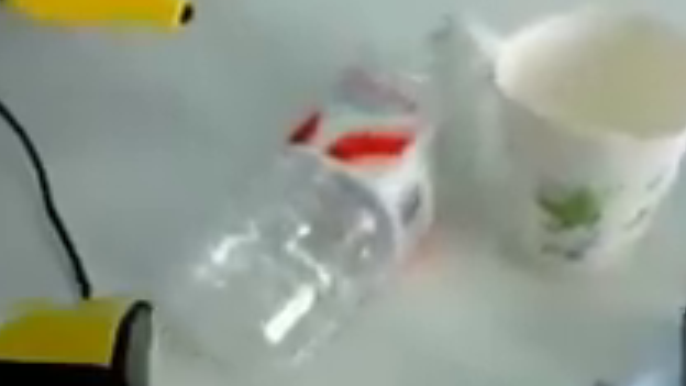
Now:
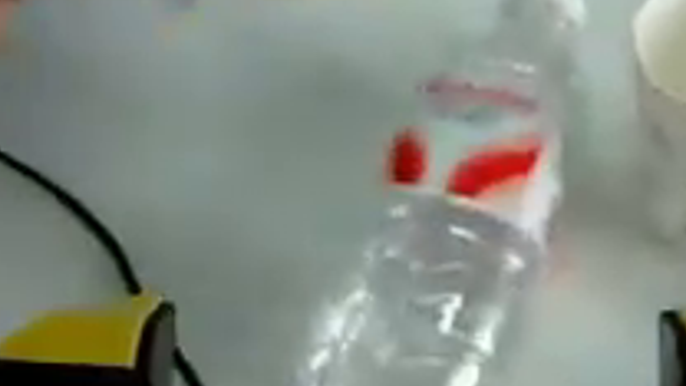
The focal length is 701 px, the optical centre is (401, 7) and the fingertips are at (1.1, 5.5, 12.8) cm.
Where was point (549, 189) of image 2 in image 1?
[412, 175]
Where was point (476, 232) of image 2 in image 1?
[338, 187]
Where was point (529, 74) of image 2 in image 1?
[419, 82]
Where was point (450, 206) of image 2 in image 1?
[323, 164]
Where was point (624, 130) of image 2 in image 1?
[499, 150]
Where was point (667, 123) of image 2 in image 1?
[510, 127]
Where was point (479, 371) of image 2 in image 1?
[320, 305]
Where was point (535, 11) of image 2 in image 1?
[458, 46]
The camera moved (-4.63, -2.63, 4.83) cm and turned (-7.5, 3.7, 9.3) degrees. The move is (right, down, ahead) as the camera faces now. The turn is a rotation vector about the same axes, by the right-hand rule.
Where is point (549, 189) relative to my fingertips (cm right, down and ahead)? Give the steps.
In image 1: (412, 175)
Lens distortion: small
With the camera's turn undone = (412, 175) rotated by (7.5, -3.7, -9.3) degrees = (386, 81)
Parallax in x = 386 - 549 = -163 px
Pixels from centre = 386 - 401 = -15 px
Depth = (focal length × move right - pixels from centre × move ahead) / parallax = (701 × (-4.63) - (-15) × 4.83) / (-163) = (-3245.63 - (-72.45)) / (-163) = -3173.18 / (-163) = 19.5 cm
Right of the camera ≈ 4.3 cm
Down from the camera ≈ 5.3 cm
From the fingertips = (right, down, depth) - fingertips = (4.3, 5.3, 19.5) - (1.1, 5.5, 12.8) = (3.2, -0.2, 6.7) cm
Would closing now pinch that exact spot? no
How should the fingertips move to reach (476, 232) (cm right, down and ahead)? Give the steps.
In image 1: (338, 187)
Lens distortion: small
With the camera's turn undone = (338, 187) rotated by (7.5, -3.7, -9.3) degrees = (316, 104)
Parallax in x = 316 - 476 = -160 px
Pixels from centre = 316 - 401 = -85 px
Depth = (focal length × move right - pixels from centre × move ahead) / parallax = (701 × (-4.63) - (-85) × 4.83) / (-160) = (-3245.63 - (-410.55)) / (-160) = -2835.08 / (-160) = 17.7 cm
Right of the camera ≈ 2.0 cm
Down from the camera ≈ 6.0 cm
From the fingertips = (right, down, depth) - fingertips = (2.0, 6.0, 17.7) - (1.1, 5.5, 12.8) = (0.9, 0.5, 4.9) cm
Would closing now pinch that exact spot? no
